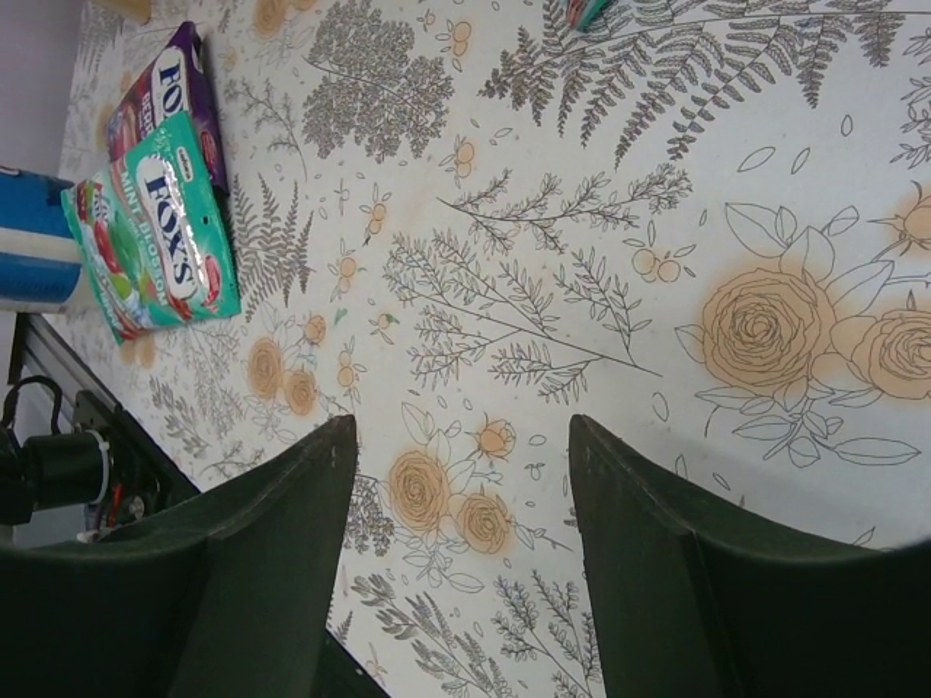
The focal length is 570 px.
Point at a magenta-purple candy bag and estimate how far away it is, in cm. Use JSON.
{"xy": [172, 86], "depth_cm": 40.0}
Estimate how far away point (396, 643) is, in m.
0.29
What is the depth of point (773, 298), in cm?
18.7
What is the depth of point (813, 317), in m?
0.18
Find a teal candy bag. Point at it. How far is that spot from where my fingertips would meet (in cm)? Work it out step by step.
Where the fingertips would meet: pixel (460, 429), depth ≈ 14.9 cm
Teal candy bag: pixel (143, 218), depth ≈ 40.4 cm
Ahead = object depth − fingertip depth = 40.4 − 14.9 = 25.5 cm
Right of the fingertips ≈ -22.9 cm
Down from the fingertips ≈ -11.7 cm
Distance = √(ahead² + right² + down²) = √(25.5² + (-22.9)² + (-11.7)²) = 36.2 cm
